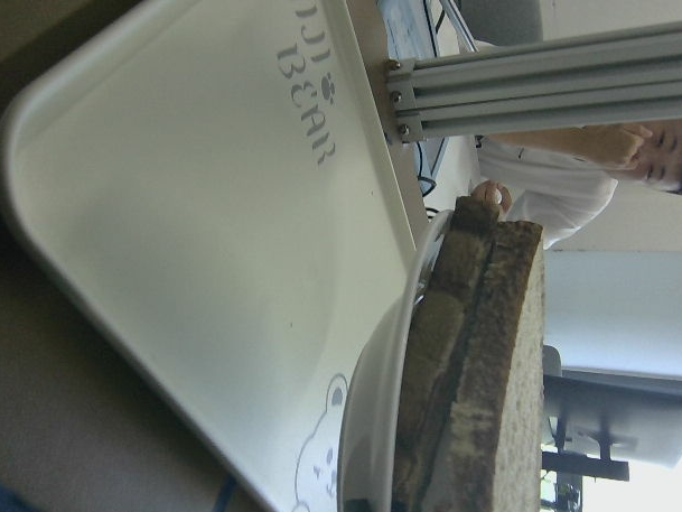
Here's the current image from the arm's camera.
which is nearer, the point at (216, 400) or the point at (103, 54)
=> the point at (103, 54)
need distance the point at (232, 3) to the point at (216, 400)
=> 18.8 centimeters
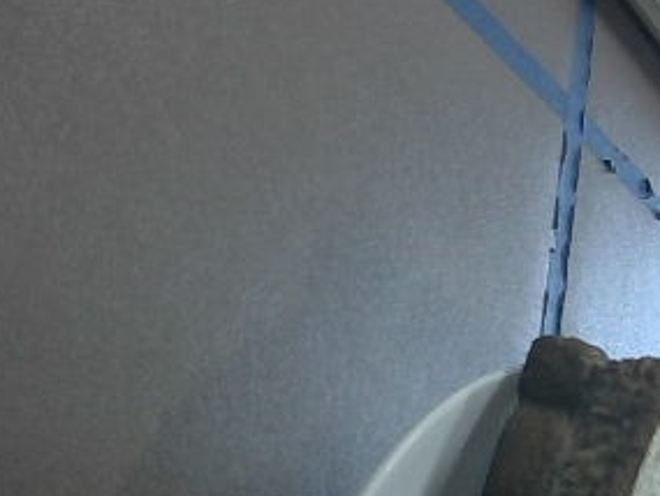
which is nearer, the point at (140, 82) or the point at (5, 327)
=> the point at (5, 327)
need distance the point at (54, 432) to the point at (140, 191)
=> 4.5 centimeters
